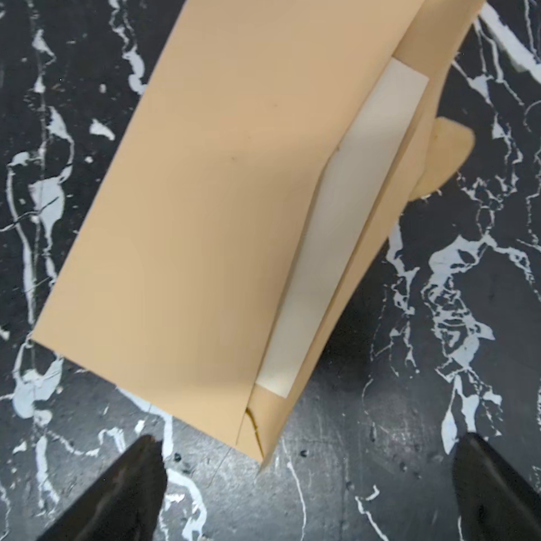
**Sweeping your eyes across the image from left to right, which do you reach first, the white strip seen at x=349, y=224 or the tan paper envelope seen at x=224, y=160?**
the tan paper envelope

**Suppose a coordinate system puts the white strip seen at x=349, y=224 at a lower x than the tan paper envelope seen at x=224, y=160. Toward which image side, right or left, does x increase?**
left

